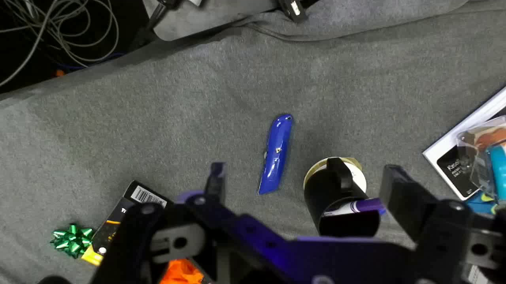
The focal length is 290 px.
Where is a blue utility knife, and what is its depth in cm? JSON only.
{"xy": [278, 138], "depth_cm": 45.2}
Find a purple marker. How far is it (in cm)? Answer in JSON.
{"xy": [371, 204], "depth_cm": 34.2}
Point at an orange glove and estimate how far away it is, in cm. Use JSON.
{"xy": [182, 267], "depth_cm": 40.6}
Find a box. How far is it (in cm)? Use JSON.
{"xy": [137, 195], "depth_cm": 44.2}
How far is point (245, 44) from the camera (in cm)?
41.8
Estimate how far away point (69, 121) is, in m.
0.44
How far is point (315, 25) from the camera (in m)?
0.41
